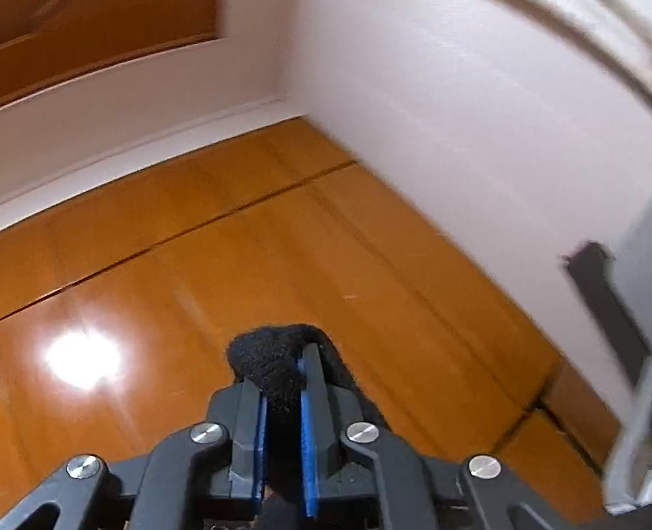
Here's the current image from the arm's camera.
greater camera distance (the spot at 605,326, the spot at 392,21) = The spot at 392,21.
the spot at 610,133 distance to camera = 1.06 metres.
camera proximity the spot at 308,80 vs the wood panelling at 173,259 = The wood panelling at 173,259.
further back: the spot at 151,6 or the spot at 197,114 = The spot at 197,114.
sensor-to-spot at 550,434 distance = 1.28 metres.
